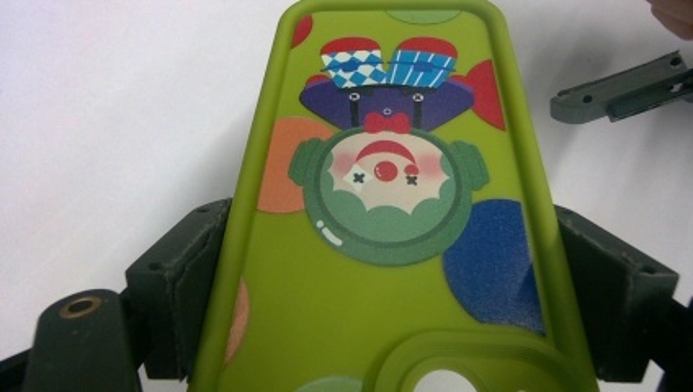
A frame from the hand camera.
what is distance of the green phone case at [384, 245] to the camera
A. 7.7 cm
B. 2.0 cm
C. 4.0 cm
A
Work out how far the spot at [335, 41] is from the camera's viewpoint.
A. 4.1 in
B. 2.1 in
A
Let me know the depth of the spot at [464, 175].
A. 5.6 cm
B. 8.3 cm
B
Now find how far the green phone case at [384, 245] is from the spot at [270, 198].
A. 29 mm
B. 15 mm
A
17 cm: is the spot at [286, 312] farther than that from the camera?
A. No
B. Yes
A
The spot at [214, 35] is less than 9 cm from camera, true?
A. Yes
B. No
B
